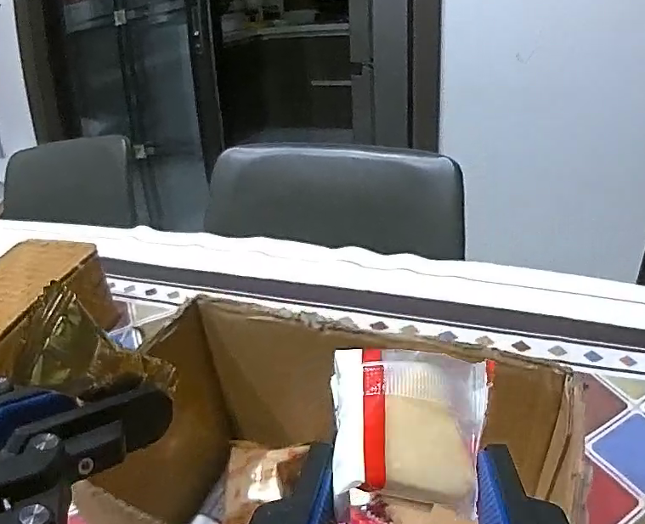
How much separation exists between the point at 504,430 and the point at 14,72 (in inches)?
86.34

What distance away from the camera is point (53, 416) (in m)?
0.127

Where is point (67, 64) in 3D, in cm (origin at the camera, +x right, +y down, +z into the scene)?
(-102.7, -79.0, 179.8)

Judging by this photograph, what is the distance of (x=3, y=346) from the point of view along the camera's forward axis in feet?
1.396

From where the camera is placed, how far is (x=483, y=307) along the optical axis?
541mm

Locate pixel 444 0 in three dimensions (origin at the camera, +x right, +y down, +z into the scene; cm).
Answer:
(27.1, -64.5, 114.1)

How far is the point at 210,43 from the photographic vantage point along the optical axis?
153.6cm

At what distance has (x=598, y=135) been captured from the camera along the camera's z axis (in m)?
1.154

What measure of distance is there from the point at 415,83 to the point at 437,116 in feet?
0.344

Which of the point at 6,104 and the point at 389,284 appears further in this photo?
the point at 6,104

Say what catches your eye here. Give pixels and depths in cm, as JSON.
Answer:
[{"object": "open cardboard box", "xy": [274, 370], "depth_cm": 32.4}, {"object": "packet", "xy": [78, 345], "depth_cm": 13.8}, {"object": "woven wicker box", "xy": [10, 294], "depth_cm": 48.5}]

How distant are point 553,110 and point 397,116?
47.0 centimetres

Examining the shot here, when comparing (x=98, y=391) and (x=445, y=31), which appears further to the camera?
(x=445, y=31)

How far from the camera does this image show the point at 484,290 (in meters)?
0.570

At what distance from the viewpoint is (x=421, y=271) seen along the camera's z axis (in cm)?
61.4

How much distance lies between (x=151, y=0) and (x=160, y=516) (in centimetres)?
170.8

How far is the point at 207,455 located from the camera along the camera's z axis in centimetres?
34.8

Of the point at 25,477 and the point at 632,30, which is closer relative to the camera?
the point at 25,477
